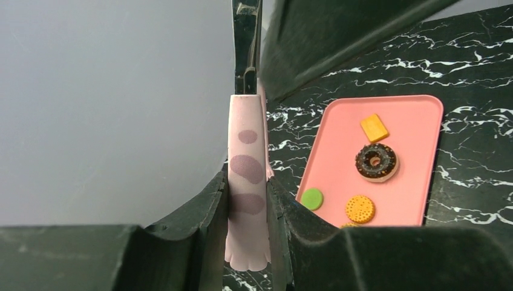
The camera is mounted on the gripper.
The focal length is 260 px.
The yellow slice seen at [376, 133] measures 4 cm across.
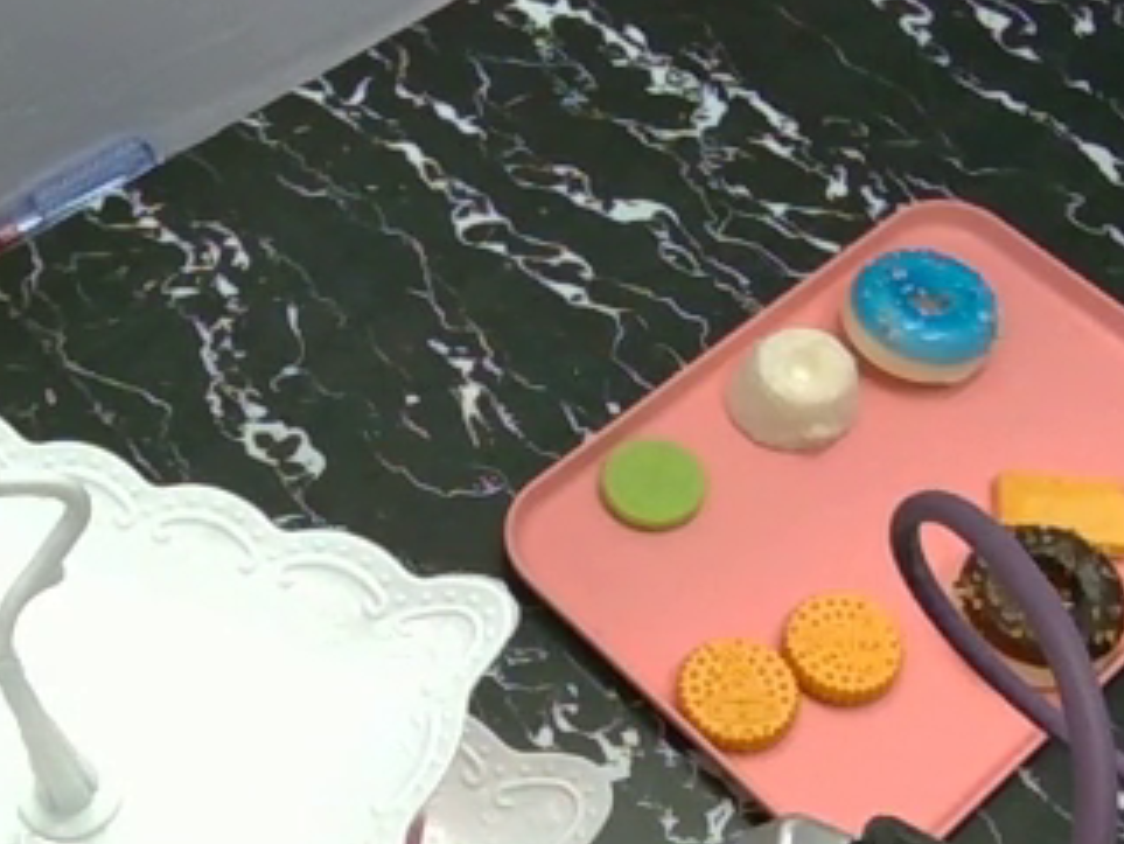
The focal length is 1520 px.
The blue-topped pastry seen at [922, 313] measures 7 cm across.
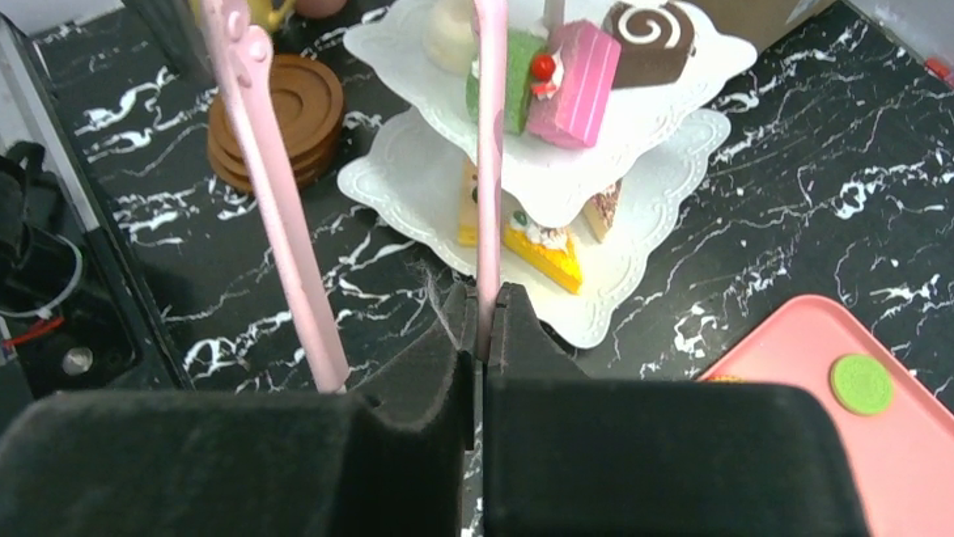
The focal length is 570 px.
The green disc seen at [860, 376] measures 5 cm across.
